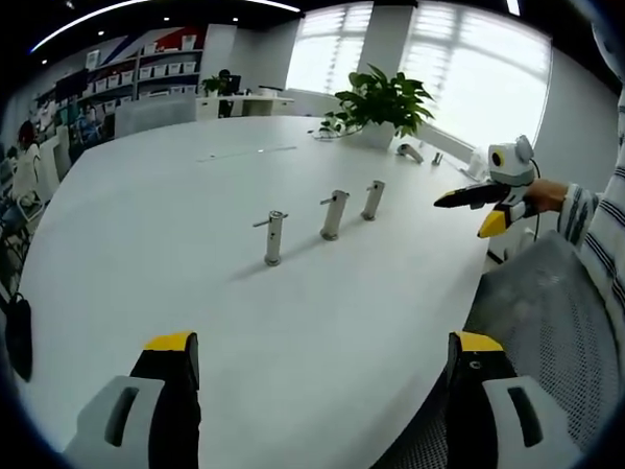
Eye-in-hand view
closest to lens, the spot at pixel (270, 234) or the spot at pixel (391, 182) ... The spot at pixel (270, 234)
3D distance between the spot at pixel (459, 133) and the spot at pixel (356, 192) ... 2229 millimetres
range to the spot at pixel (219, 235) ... 266 millimetres
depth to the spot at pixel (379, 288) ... 241 millimetres
